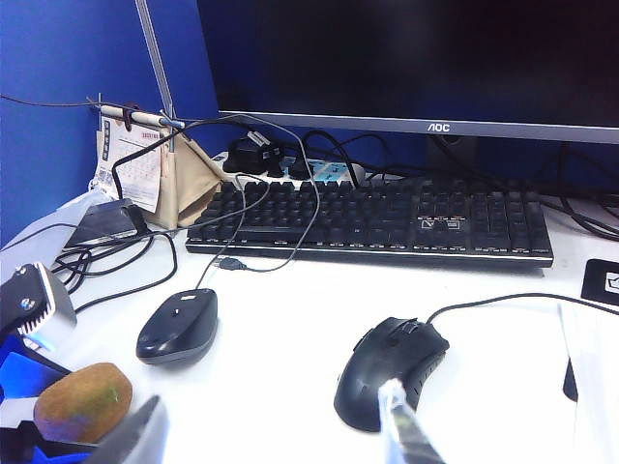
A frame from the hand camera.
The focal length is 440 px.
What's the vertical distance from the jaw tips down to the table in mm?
The drop is 231 millimetres.
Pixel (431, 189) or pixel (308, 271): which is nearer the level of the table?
Pixel (308, 271) is lower.
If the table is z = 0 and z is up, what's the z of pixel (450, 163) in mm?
It's 67 millimetres up.
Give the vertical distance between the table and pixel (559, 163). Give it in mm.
It's 55 millimetres up.
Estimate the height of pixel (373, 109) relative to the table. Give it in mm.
It's 156 millimetres up.
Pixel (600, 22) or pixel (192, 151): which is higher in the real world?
Pixel (600, 22) is higher.
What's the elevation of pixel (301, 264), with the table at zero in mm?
It's 0 millimetres up.
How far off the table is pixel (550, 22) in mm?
It's 243 millimetres up.
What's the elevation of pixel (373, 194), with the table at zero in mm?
It's 45 millimetres up.
